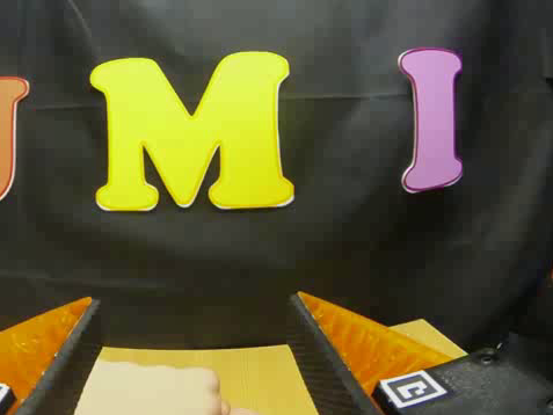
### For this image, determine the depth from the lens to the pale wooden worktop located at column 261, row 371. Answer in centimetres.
It's roughly 61.4 cm from the lens.

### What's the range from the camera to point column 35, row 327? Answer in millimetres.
Approximately 103 mm.

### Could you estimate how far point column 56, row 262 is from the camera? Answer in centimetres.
I'd say 56.3 cm.

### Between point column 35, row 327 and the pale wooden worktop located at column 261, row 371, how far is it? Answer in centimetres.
Around 59.1 cm, point to point.

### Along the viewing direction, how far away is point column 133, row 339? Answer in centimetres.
I'd say 63.2 cm.

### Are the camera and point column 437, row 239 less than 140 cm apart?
Yes

